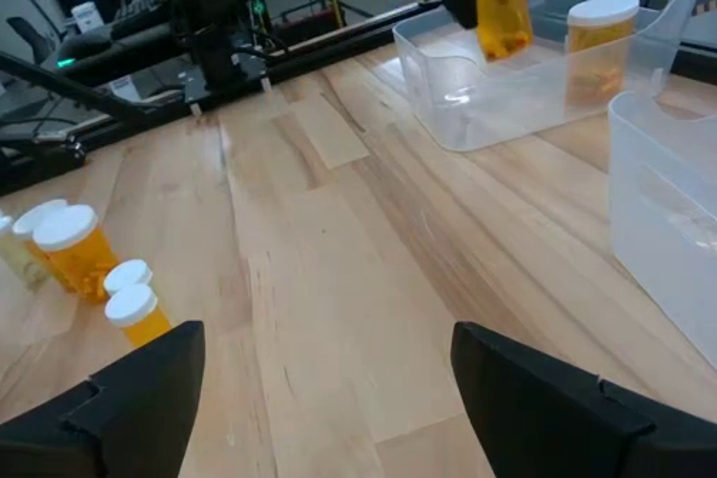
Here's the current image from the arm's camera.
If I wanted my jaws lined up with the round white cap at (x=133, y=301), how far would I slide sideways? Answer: Left: 9.4 centimetres
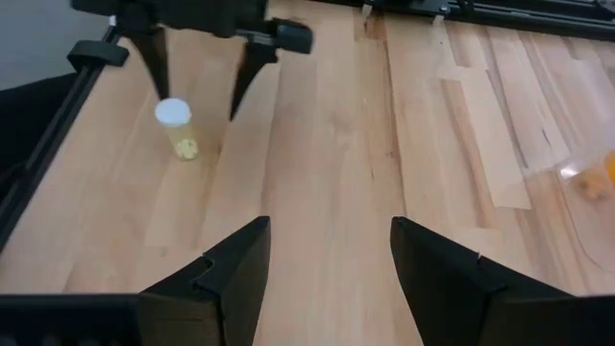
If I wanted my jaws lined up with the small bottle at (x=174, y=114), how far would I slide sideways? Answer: Left: 11.9 centimetres
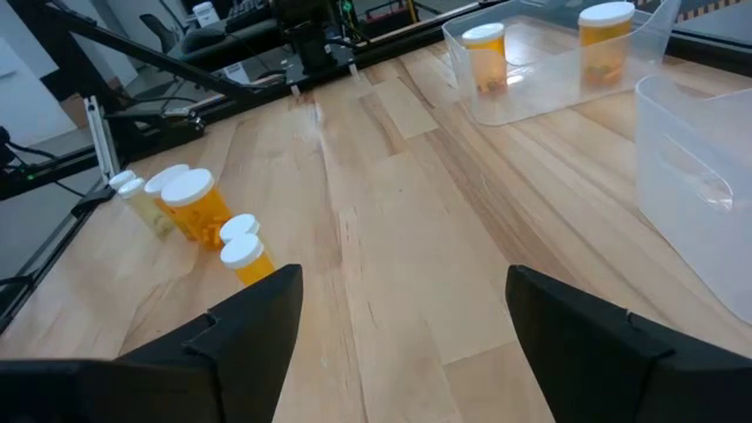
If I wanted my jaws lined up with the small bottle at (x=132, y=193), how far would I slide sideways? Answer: Left: 25.9 centimetres
